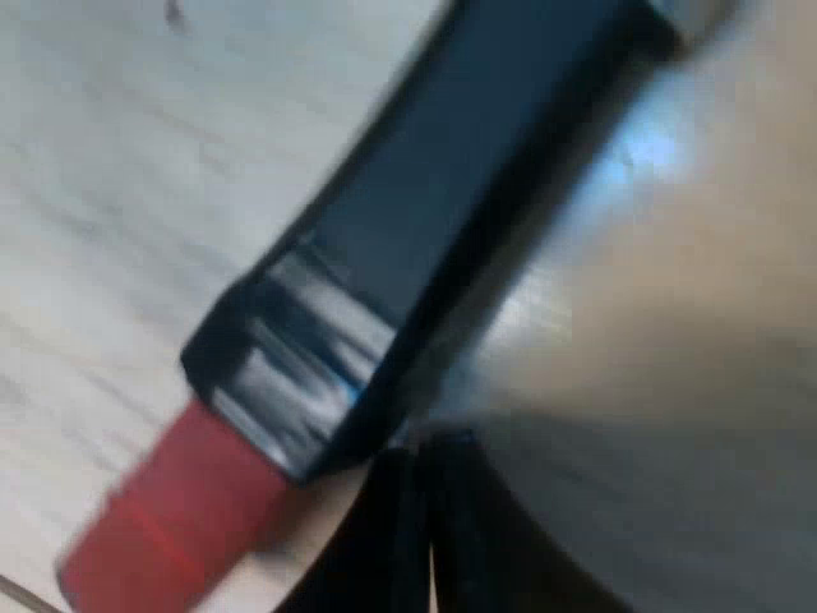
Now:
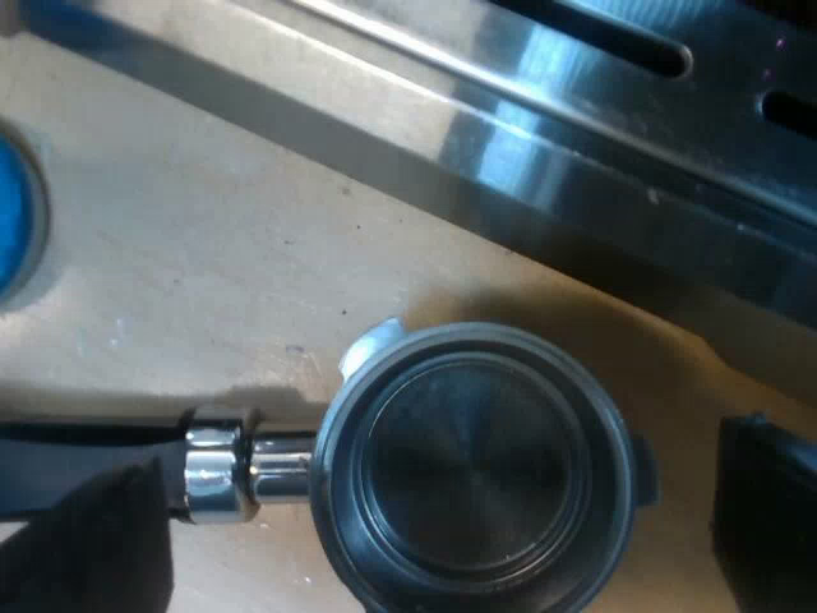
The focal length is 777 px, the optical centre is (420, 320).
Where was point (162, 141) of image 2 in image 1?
out of view
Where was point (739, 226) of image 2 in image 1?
out of view
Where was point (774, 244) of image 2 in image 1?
out of view
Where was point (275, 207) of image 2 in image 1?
out of view
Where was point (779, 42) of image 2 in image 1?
out of view
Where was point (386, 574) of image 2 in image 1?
out of view
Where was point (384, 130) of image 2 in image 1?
out of view
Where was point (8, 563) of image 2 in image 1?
on the gripper
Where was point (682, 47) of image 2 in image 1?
out of view
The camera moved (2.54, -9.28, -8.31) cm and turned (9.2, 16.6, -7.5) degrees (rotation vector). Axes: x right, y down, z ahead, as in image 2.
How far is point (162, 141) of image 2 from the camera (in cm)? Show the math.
Match in image 1: out of view, so can't triangulate
Estimated depth: about 18.9 cm
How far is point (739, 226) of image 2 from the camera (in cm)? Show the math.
Match in image 1: out of view, so can't triangulate
Estimated depth: about 12.0 cm
